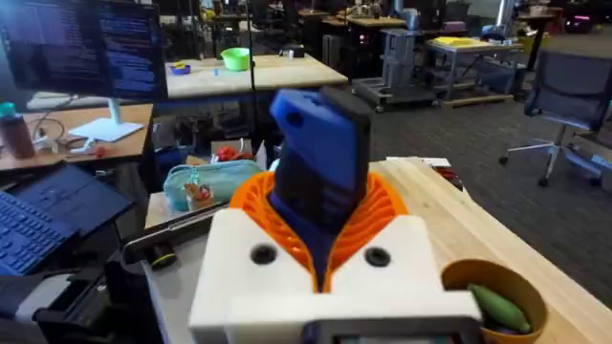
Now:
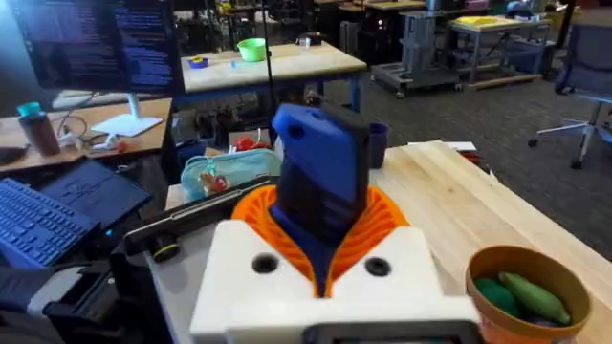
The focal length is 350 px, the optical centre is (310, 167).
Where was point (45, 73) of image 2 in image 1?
[22, 74]
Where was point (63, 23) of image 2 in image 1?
[45, 25]
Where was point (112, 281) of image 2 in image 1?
[102, 288]
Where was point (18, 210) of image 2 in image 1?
out of view
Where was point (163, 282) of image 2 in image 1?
[159, 289]
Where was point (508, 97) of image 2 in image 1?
[481, 116]
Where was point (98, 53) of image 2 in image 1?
[81, 56]
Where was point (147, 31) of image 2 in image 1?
[133, 37]
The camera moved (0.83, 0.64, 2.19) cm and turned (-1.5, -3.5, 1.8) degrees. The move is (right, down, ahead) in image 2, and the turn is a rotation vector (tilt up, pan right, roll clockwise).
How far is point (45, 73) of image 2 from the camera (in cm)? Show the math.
In image 1: (22, 74)
Lens distortion: small
Without the rotation = (22, 74) rotated by (1.5, 3.5, -1.8) degrees = (52, 77)
Parallax in x = 52 - 45 = 7 px, too small to triangulate
Depth ~ 111.4 cm
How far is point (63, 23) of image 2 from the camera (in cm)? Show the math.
In image 1: (45, 25)
Lens distortion: small
Without the rotation = (45, 25) rotated by (1.5, 3.5, -1.8) degrees = (70, 28)
Parallax in x = 70 - 63 = 7 px, too small to triangulate
Depth ~ 102.5 cm
